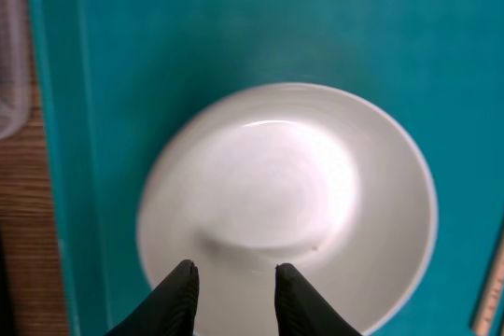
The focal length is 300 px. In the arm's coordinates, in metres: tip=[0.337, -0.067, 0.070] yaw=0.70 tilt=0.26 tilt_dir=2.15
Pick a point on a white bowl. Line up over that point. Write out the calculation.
White bowl: pixel (289, 181)
Where the gripper would land: (232, 208)
Gap right in the image ≈ 0.030 m
Gap up in the image ≈ 0.015 m
Image right, in the arm's axes = (cos(yaw), sin(yaw)) = (cos(0.70), sin(0.70)) = (0.765, 0.644)
Image up, in the arm's axes = (-sin(yaw), cos(yaw)) = (-0.644, 0.765)
Move = gap right × image right + gap up × image up = 0.030 × (0.765, 0.644) + 0.015 × (-0.644, 0.765) = (0.013, 0.031) m
Goal = tip + move = (0.337, -0.067) + (0.013, 0.031) = (0.350, -0.036) m
Length of the move = √(0.013² + 0.031²) = 0.034 m
Lined up before the move (within 0.02 m)? 0.034 ≥ 0.02, so no
